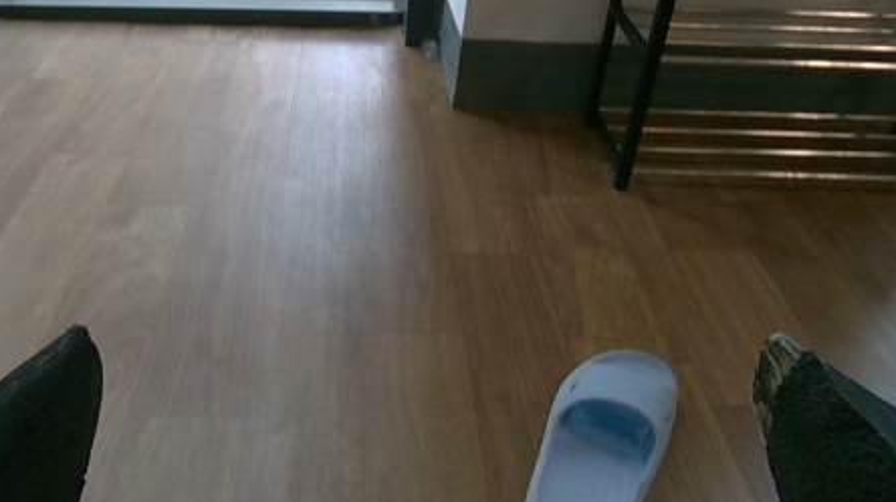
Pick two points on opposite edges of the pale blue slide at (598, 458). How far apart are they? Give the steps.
Physical size ~ 8.7 cm
Opposite edges: (544, 443), (652, 473)
Size in pixels = sqrt((652 - 544)**2 + (473 - 443)**2) = 112 px
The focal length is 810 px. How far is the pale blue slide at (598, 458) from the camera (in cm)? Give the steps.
Depth = focal length * physical size / size in pixels = 810 * 8.7 / 112 = 62.9 cm
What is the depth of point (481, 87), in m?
1.246
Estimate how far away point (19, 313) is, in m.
0.838
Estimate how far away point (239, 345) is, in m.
0.798
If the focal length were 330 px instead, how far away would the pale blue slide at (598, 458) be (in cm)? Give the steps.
Depth = focal length * physical size / size in pixels = 330 * 8.7 / 112 = 25.6 cm
